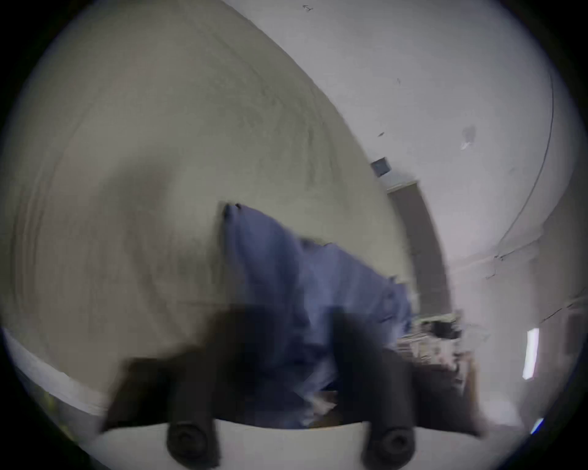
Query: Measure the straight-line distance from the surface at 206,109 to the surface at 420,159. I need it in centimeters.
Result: 163.1
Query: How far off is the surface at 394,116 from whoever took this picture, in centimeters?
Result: 86.2
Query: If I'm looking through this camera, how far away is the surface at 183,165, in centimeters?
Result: 9.3
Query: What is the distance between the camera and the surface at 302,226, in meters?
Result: 0.184
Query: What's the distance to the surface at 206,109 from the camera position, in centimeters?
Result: 11.3
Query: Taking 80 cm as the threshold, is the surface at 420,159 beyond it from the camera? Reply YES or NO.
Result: YES
